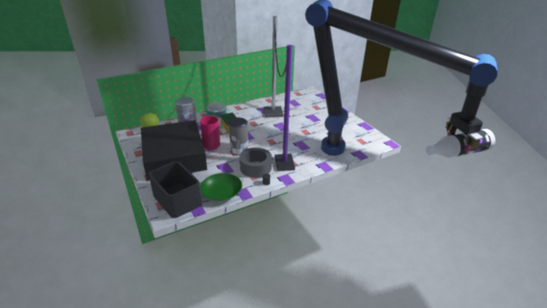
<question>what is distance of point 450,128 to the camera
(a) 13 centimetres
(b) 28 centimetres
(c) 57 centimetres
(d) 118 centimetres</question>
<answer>d</answer>
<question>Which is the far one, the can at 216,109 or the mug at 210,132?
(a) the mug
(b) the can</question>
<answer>b</answer>
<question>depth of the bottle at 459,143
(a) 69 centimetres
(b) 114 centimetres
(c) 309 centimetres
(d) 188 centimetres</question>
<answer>b</answer>
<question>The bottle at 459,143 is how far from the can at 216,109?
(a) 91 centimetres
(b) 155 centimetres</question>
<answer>a</answer>
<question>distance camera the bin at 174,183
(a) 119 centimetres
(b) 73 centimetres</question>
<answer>a</answer>
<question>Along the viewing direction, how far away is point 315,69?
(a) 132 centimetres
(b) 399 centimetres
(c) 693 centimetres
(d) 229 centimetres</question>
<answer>d</answer>
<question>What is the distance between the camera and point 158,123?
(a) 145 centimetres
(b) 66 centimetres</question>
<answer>a</answer>
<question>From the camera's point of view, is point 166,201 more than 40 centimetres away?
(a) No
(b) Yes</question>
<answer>b</answer>
